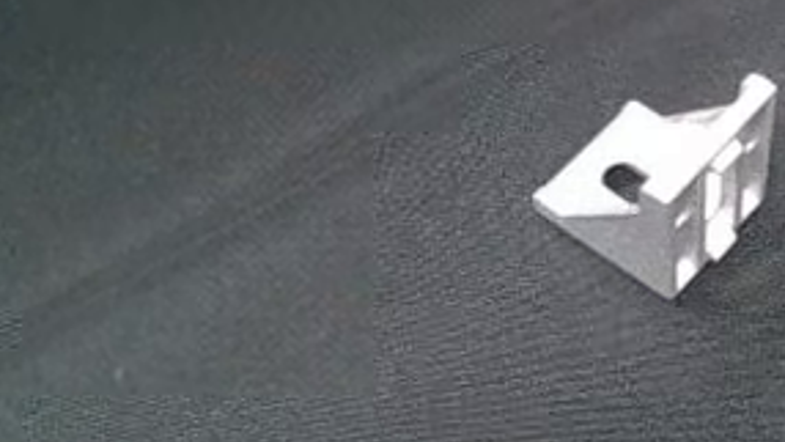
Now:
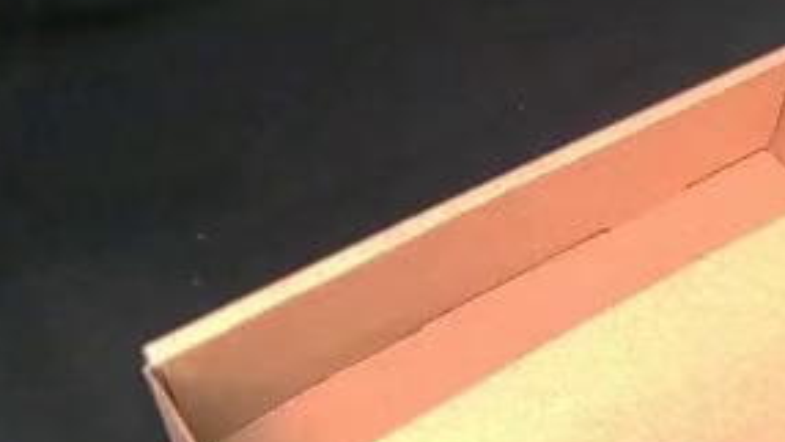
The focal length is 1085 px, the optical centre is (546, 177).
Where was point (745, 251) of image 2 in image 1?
out of view
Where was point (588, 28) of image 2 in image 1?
out of view
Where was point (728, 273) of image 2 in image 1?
out of view
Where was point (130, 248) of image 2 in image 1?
out of view
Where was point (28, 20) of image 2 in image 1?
out of view
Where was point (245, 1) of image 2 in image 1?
out of view
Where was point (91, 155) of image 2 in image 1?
out of view
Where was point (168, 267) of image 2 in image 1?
out of view
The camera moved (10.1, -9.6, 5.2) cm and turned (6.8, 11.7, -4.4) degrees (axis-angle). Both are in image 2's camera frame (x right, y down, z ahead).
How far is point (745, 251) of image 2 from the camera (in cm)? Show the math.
In image 1: out of view, so can't triangulate
Estimated depth ~ 31.8 cm
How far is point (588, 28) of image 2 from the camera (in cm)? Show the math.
In image 1: out of view, so can't triangulate
Estimated depth ~ 37.8 cm
